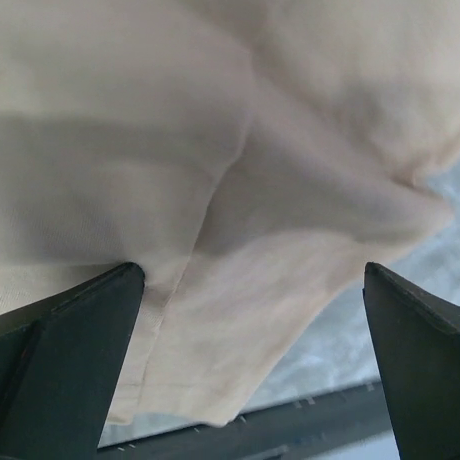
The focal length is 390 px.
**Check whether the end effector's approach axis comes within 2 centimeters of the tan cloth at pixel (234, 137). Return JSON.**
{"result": false}

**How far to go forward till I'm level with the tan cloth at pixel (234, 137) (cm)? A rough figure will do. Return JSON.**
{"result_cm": 2}

